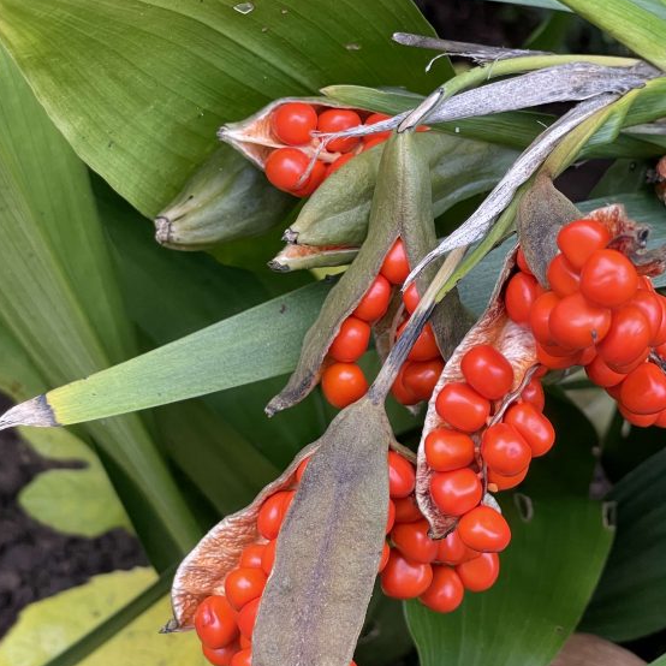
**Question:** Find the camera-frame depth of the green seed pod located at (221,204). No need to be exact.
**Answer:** 27 cm

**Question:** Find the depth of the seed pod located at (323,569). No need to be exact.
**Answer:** 22 cm

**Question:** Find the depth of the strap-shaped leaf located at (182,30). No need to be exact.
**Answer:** 26 cm

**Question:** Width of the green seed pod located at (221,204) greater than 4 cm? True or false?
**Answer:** false

